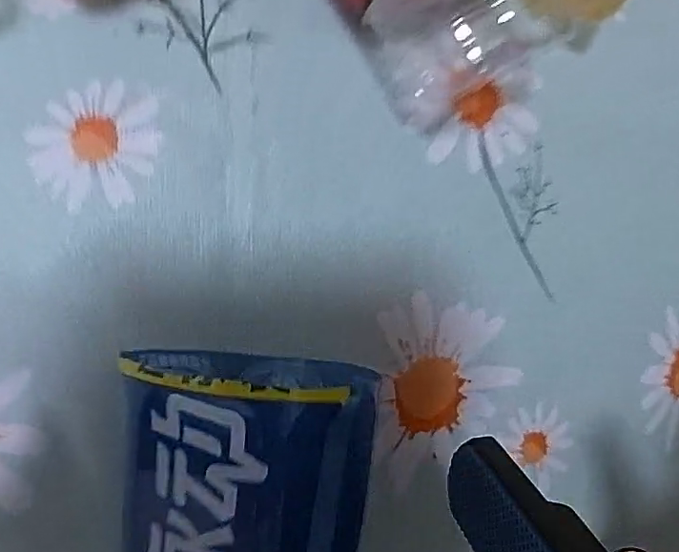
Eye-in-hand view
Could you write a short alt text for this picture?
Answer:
A close-up view from above of a packet with large white lettering lying on a pale, flower-patterned surface, with a dark gripper tip nearby.
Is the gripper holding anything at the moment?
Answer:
No, the visible gripper tip doesn't appear to be holding or touching anything.
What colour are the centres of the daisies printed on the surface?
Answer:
The daisy centres are orange.
Say the depth of the spot at 608,152. Answer in cm. Round it.
Answer:
roughly 22 centimetres
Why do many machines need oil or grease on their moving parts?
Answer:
Oil or grease reduces friction, so the parts move smoothly and wear out more slowly.
Does the camera see the spot at 2,102 from a shorter distance than the spot @ 242,526? Reply YES or NO.
Answer:
NO
